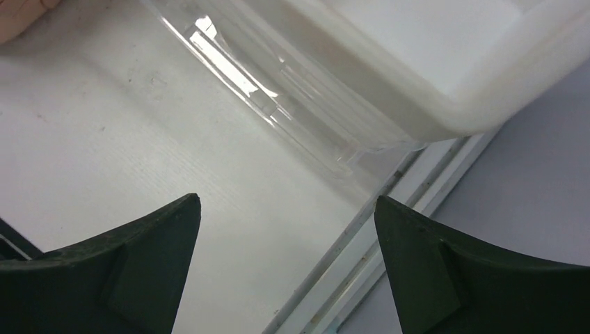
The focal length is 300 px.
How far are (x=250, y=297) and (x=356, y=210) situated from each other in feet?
0.475

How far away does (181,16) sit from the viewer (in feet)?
1.039

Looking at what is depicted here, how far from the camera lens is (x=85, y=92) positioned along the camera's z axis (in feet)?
1.066

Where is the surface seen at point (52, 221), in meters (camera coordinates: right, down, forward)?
(-0.266, 0.061, 0.330)

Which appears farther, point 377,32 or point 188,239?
point 377,32

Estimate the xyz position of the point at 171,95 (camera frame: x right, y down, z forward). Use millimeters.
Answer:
(-129, -75, 319)

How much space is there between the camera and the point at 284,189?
31.4cm

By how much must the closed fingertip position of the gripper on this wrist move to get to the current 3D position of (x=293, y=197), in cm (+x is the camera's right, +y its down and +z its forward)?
(0.4, 1.3, 16.4)

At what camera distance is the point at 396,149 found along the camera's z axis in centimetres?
30.7

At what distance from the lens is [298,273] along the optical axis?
315 mm

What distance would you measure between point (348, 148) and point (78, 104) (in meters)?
0.294

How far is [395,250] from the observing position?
0.122 metres

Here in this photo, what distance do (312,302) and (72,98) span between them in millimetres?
341

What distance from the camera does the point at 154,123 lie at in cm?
32.1

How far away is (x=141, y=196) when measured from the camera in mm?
323

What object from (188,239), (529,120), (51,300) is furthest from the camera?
(529,120)

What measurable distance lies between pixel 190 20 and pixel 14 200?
0.915ft

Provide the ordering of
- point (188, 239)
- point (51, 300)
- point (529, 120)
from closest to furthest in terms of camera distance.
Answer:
point (51, 300) → point (188, 239) → point (529, 120)

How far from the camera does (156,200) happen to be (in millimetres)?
322

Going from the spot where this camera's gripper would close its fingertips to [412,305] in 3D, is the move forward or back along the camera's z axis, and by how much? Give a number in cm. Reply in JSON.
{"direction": "back", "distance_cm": 4.3}

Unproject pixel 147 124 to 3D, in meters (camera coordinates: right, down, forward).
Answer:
(-0.156, -0.045, 0.321)

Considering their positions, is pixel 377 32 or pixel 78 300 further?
pixel 377 32

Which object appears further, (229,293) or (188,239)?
(229,293)

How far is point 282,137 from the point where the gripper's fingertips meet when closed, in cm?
17.0

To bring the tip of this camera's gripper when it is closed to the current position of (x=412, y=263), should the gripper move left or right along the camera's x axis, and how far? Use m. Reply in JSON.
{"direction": "right", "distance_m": 0.045}

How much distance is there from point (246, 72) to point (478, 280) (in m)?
0.289

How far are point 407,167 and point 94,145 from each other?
337 millimetres
